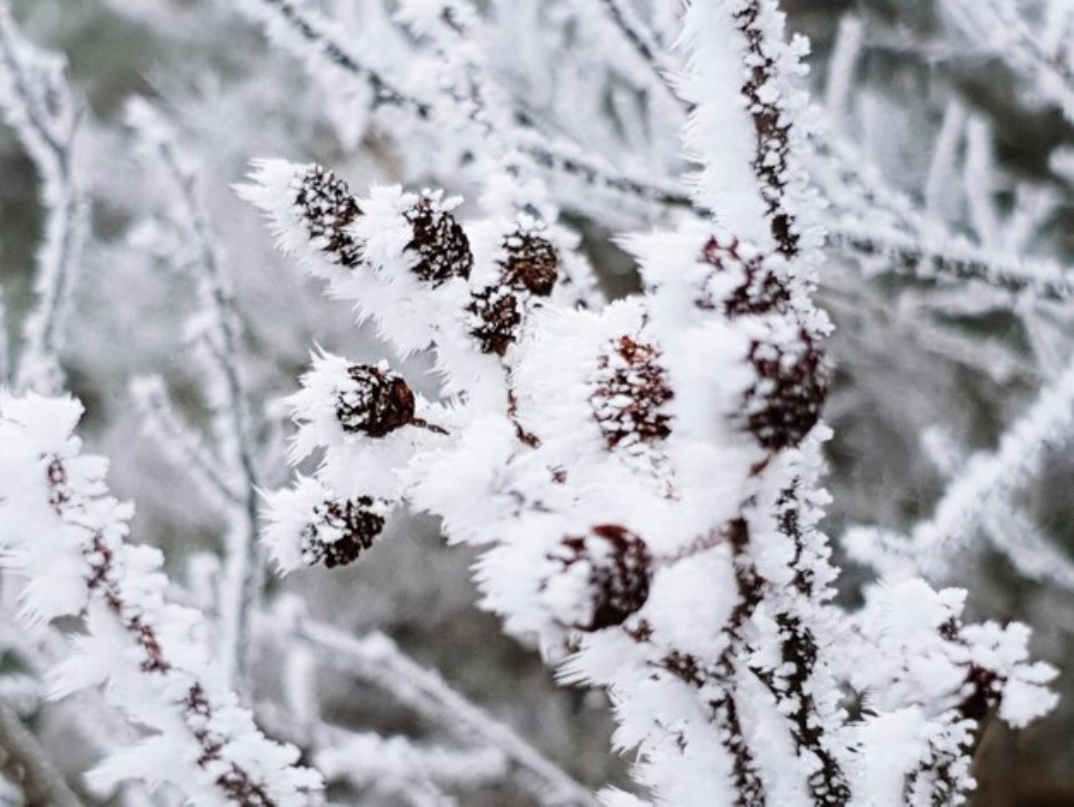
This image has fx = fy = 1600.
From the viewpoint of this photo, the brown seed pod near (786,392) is 19.3 centimeters away.
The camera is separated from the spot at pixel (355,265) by 24.1 centimeters.
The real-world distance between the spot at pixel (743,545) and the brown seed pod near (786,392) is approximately 2.8 centimeters.
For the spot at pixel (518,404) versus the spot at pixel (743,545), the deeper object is the spot at pixel (518,404).
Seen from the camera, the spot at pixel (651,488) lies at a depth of 22.0 centimeters.
